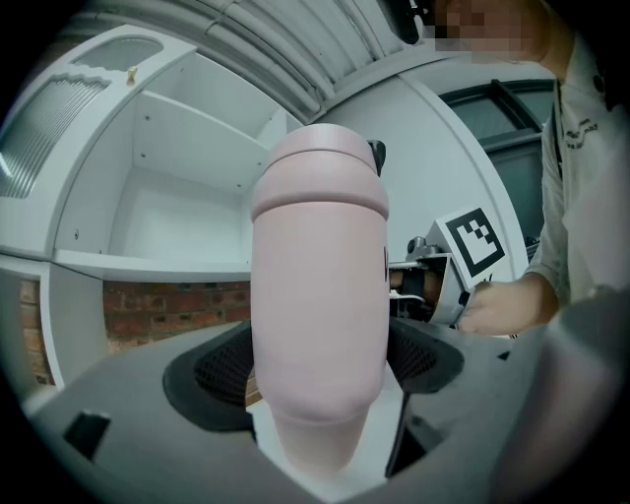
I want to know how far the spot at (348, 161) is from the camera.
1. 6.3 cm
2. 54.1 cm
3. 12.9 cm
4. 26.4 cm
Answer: 1
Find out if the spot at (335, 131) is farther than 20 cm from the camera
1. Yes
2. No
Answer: 2
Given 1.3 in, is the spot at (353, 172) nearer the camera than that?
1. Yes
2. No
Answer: 2
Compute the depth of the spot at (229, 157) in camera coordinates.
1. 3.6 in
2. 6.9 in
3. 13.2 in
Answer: 3
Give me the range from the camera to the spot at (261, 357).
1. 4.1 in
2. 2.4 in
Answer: 2
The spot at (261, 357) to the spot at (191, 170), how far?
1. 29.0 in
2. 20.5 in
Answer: 2
